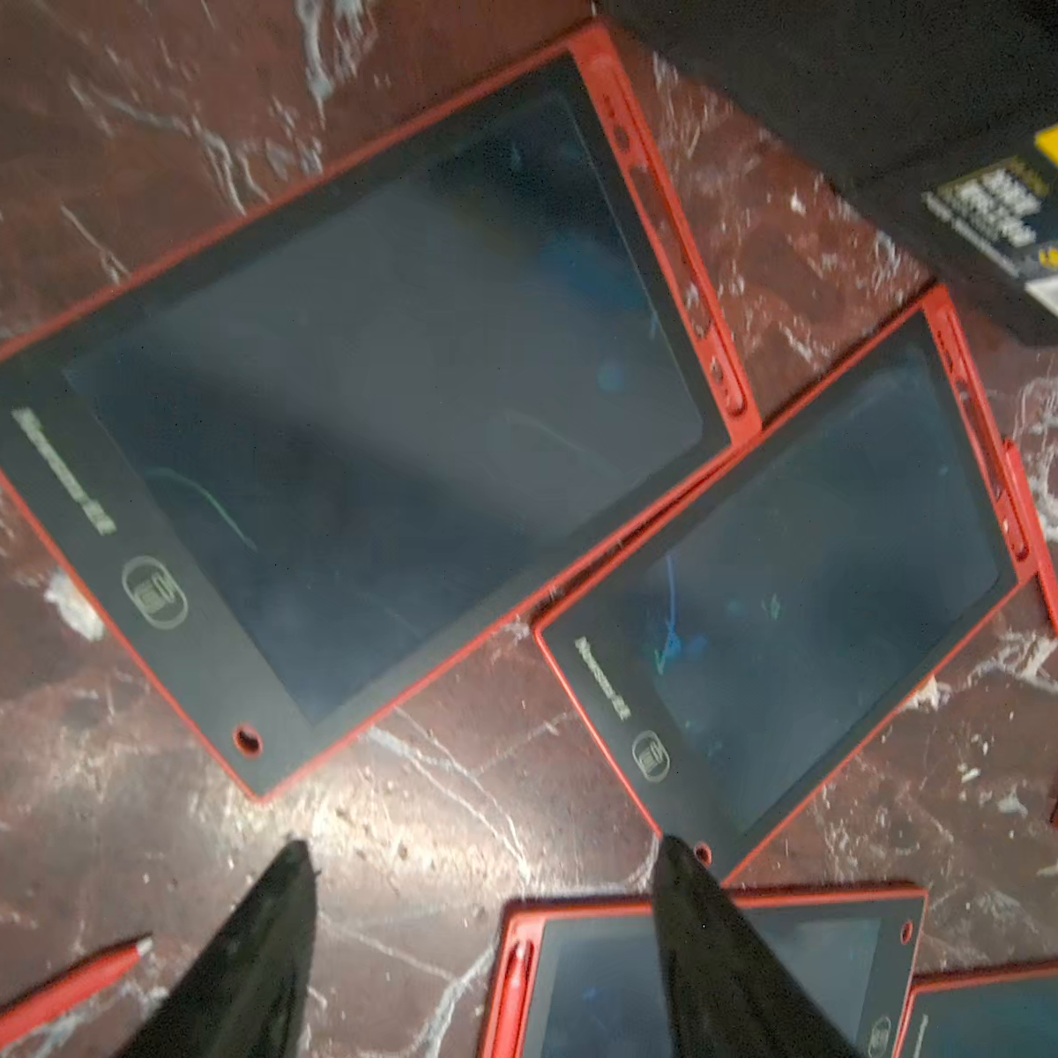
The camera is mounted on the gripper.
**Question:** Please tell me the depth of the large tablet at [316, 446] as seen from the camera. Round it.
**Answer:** From where the picture was taken, the large tablet at [316, 446] is about 18 cm away.

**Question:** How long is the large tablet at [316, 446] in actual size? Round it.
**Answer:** The overall length of the large tablet at [316, 446] works out to 23 cm.

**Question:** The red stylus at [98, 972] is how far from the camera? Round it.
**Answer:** From the lens, the red stylus at [98, 972] is about 18 cm away.

